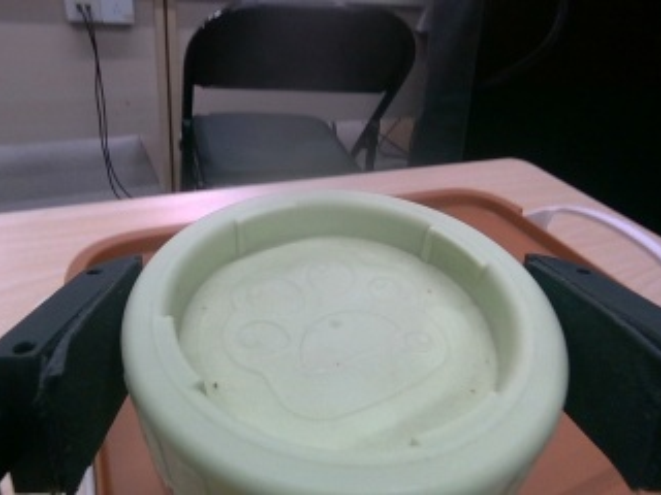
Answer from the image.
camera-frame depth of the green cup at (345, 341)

Maybe 86 mm.

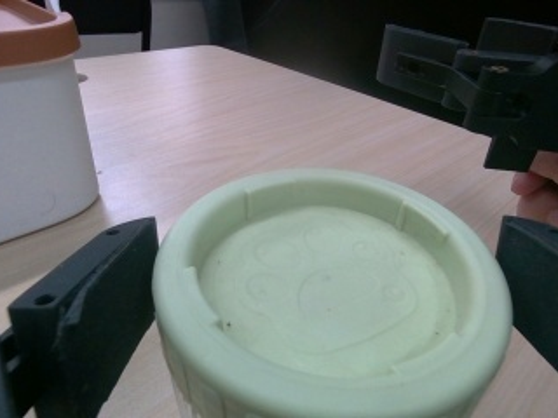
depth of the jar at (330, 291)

Maybe 83 mm.

